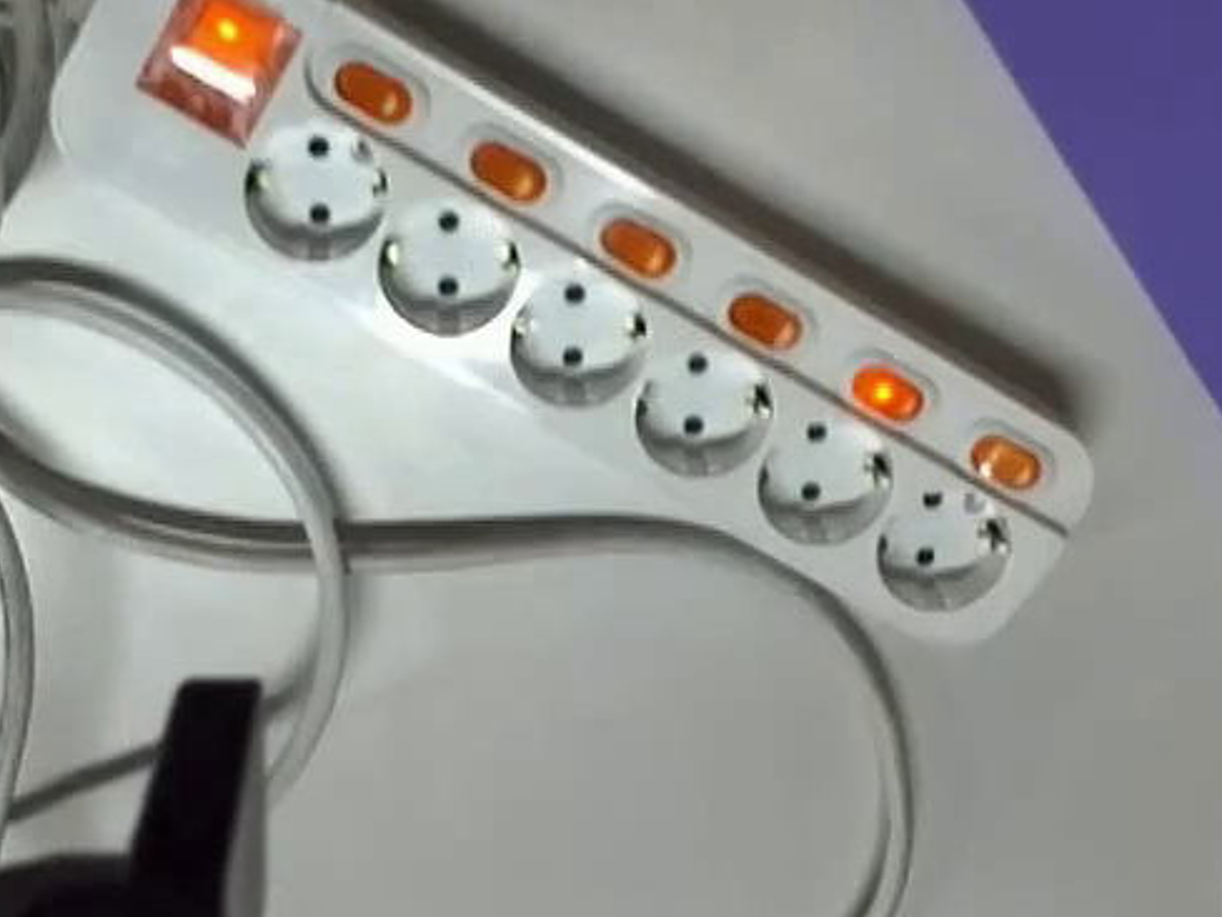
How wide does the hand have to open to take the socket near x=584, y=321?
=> 3.8 cm
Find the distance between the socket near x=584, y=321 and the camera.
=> 52.9 cm
